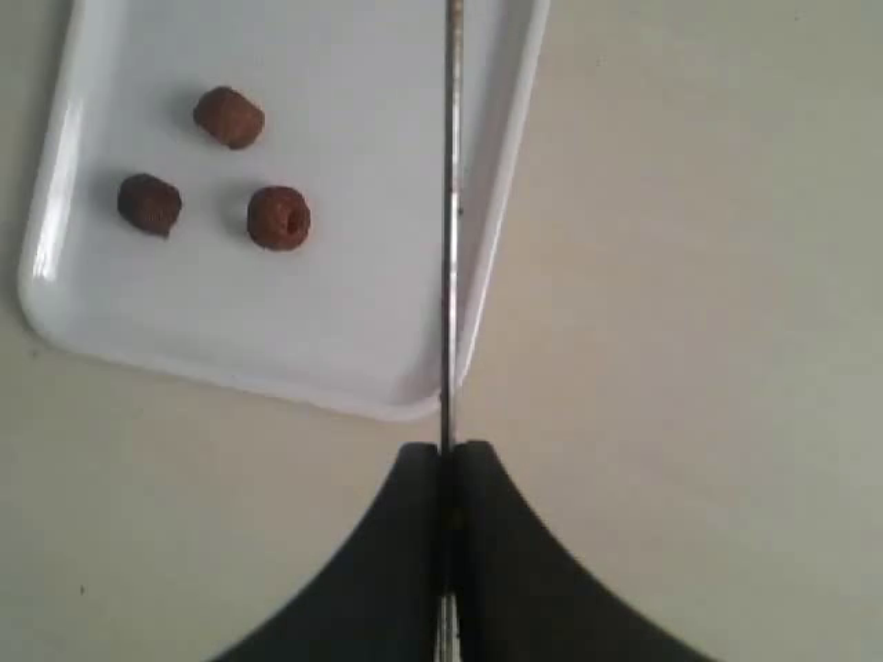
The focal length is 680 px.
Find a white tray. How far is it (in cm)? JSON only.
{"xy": [329, 324], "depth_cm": 28.6}
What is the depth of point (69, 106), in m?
0.289
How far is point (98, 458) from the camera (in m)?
0.295
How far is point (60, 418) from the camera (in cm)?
29.6
